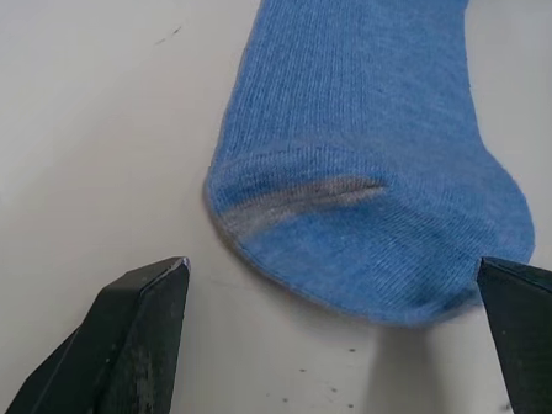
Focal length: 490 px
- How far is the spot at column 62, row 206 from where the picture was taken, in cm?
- The camera is 10 cm from the spot at column 62, row 206.
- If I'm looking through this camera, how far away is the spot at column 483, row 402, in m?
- About 0.11 m from the camera.
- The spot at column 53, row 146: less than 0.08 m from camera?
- No
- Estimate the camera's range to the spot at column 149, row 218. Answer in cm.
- Estimated at 11 cm.
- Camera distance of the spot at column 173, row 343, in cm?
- Around 9 cm.
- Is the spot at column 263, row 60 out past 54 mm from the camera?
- Yes
